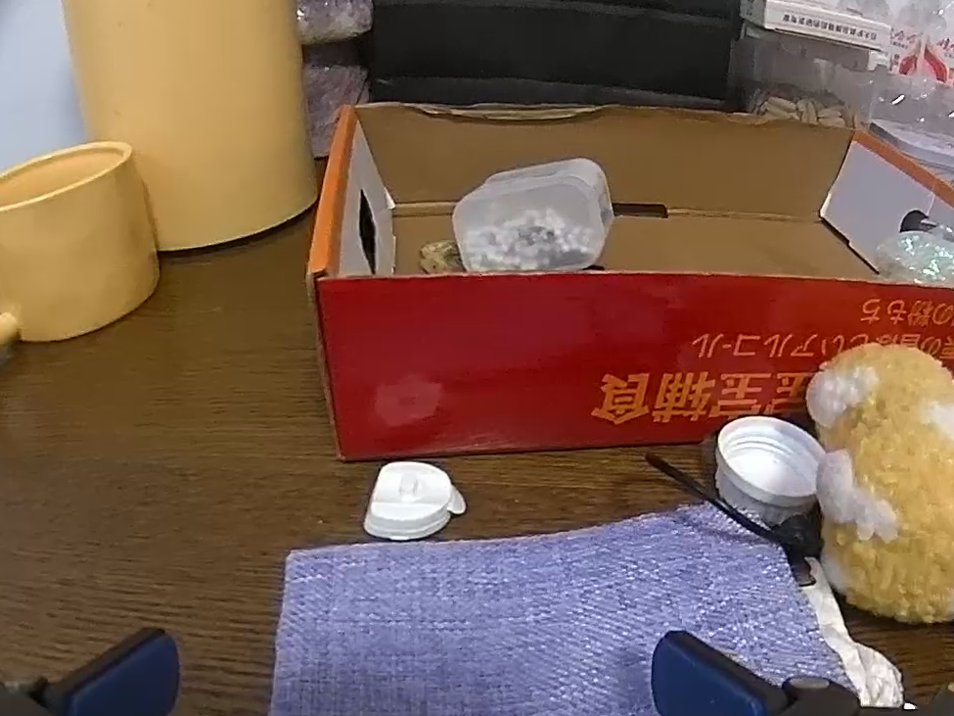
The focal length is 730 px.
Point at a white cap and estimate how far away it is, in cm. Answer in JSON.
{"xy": [412, 501], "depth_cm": 22.4}
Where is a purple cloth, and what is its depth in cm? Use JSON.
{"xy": [513, 657], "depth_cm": 18.5}
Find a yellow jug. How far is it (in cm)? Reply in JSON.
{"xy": [182, 13], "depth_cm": 31.6}
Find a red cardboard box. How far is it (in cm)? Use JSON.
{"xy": [661, 374], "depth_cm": 22.8}
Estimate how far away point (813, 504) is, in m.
0.212
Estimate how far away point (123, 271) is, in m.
0.337
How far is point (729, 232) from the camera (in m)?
0.399
